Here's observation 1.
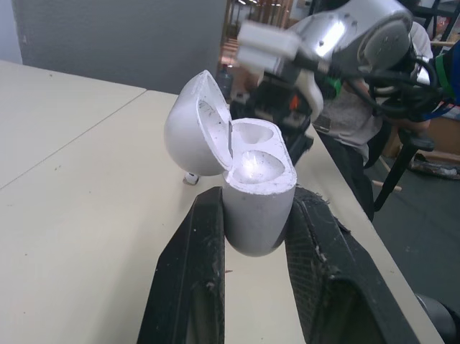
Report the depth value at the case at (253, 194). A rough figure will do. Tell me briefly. Approximately 3in.
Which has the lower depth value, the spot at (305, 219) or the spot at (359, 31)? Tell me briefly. The spot at (305, 219) is closer.
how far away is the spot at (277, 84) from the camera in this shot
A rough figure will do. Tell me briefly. Roughly 9in.
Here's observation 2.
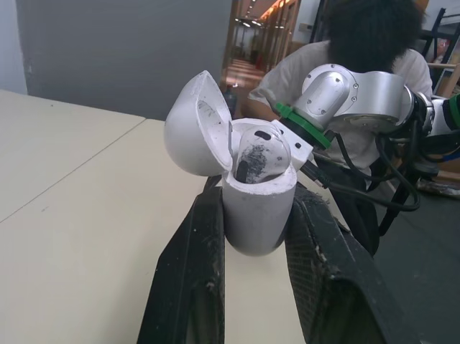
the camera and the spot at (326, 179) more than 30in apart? no
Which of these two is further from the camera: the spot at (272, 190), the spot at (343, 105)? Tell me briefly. The more distant is the spot at (343, 105).
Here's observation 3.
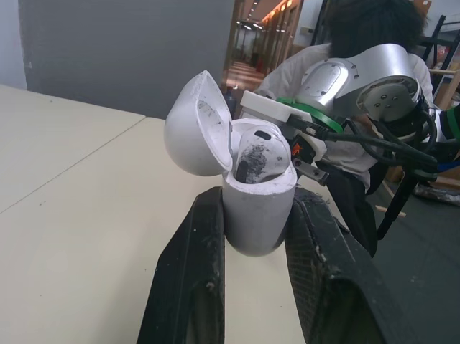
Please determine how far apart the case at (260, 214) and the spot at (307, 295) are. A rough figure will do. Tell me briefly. The distance is about 1in.
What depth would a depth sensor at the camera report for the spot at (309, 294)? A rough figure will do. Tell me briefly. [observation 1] Its depth is about 3in.
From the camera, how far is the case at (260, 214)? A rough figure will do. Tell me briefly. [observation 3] I'd say 3in.
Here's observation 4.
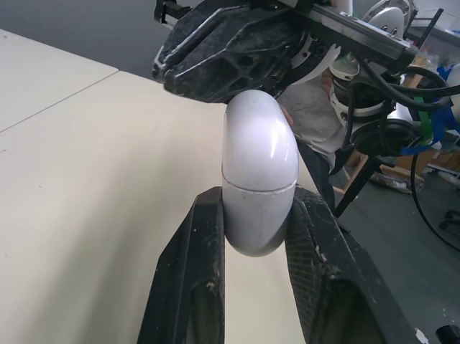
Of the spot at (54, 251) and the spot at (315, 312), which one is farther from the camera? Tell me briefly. The spot at (54, 251) is further.
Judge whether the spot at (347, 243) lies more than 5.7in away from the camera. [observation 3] no
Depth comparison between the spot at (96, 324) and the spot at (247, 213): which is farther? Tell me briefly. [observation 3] Looks like the spot at (96, 324).
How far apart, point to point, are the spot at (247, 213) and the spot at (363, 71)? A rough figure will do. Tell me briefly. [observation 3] Best guess: 10in.
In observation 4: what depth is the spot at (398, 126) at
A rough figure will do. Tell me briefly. About 11in.
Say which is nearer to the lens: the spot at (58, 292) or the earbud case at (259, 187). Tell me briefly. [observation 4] The earbud case at (259, 187) is closer.
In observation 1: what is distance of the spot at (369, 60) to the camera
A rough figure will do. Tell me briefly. Estimated at 11in.
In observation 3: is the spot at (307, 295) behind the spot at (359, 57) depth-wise no
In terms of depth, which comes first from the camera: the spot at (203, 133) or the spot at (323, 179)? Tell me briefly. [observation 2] The spot at (203, 133) is closer.
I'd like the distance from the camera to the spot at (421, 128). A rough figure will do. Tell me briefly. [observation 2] Around 12in.
